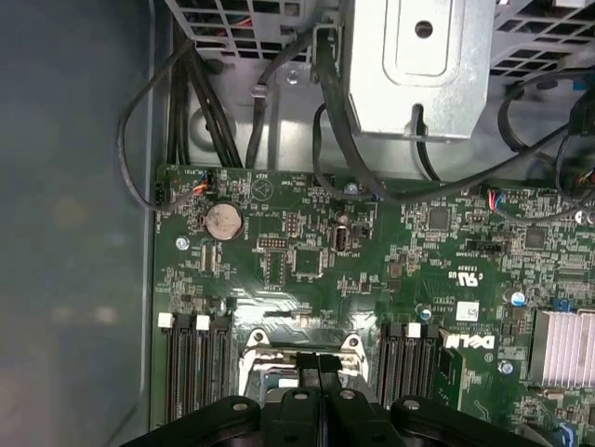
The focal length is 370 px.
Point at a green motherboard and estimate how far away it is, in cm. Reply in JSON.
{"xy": [292, 261], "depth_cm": 21.4}
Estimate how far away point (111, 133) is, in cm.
16.1
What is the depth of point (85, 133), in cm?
14.1
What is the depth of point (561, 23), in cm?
15.0
